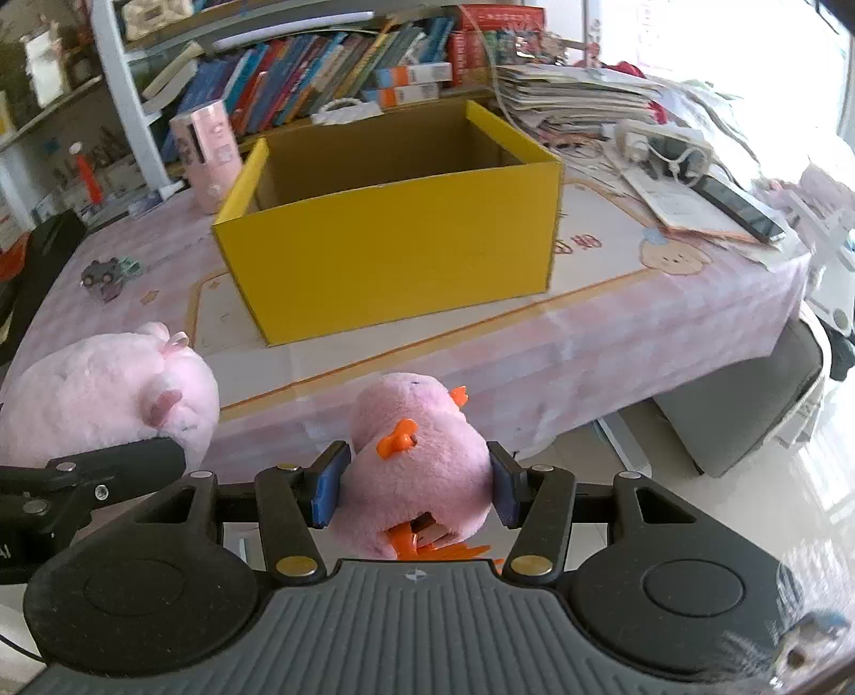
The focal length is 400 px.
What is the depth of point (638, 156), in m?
0.470
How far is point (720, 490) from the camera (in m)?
0.847
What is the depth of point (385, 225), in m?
0.251
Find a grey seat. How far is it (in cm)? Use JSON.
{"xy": [738, 407], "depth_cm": 74.2}
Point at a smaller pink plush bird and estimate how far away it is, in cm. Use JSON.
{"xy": [417, 460], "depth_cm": 10.6}
